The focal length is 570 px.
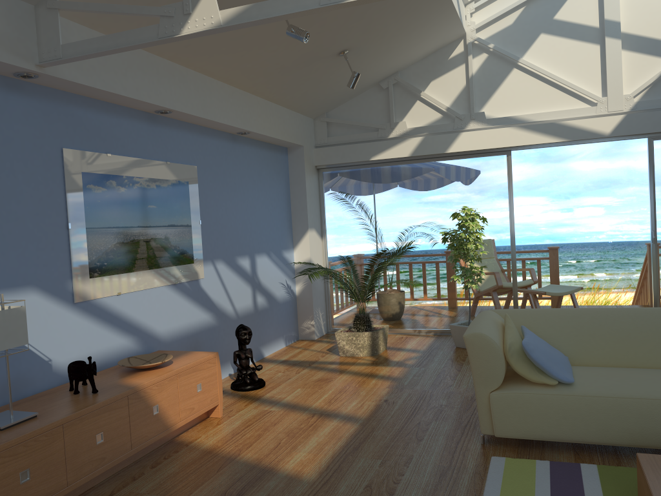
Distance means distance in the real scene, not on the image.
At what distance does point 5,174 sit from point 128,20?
1196 mm

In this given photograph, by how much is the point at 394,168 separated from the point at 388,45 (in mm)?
1443

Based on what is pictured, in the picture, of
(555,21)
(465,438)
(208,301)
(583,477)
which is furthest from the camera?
(555,21)

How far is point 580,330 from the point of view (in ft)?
11.8

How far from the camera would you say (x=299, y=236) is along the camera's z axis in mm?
6520

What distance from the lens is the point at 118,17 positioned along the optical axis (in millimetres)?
3440

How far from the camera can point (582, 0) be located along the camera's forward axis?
18.8 feet

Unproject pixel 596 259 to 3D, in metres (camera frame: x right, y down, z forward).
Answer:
(5.48, 0.23, 11.82)

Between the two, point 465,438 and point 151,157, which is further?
point 151,157

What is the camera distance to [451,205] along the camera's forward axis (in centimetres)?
632

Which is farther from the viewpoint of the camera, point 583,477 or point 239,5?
point 239,5

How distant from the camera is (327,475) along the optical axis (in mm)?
2974

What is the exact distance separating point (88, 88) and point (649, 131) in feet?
16.3

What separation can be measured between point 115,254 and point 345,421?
1.88m

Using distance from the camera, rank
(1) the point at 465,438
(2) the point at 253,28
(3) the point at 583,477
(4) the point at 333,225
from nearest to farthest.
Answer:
1. (3) the point at 583,477
2. (1) the point at 465,438
3. (2) the point at 253,28
4. (4) the point at 333,225

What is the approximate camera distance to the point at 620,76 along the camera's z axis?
5.60 m

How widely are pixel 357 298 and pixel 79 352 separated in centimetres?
282

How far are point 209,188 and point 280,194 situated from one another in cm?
143

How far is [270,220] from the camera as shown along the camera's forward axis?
603cm

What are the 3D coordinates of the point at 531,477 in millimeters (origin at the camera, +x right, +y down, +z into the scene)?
(979, 1117, 2787)

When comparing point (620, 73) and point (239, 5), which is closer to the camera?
point (239, 5)

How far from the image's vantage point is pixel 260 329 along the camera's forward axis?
5.72 metres

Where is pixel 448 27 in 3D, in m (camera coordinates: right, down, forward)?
(1.19, -2.21, 5.75)
